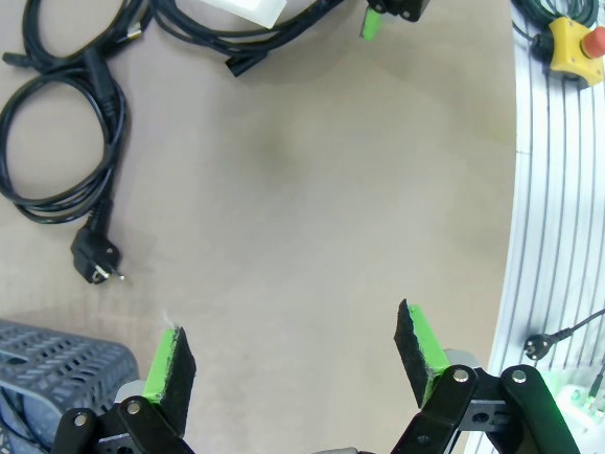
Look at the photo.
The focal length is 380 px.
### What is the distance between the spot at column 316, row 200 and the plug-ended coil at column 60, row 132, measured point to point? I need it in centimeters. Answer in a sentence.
The estimated distance from the plug-ended coil at column 60, row 132 to the spot at column 316, row 200 is 23.8 cm.

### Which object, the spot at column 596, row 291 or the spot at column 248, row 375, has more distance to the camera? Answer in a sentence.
Comparing how far the spot at column 596, row 291 and the spot at column 248, row 375 are from the camera, the farther is the spot at column 596, row 291.

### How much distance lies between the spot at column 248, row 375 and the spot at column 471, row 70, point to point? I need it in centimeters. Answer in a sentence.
The actual distance between the spot at column 248, row 375 and the spot at column 471, row 70 is close to 31.6 cm.

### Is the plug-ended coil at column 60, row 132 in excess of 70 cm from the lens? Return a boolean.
false

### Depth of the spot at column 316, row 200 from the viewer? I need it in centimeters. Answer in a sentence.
The z-distance from the camera to the spot at column 316, row 200 is 28.7 cm.

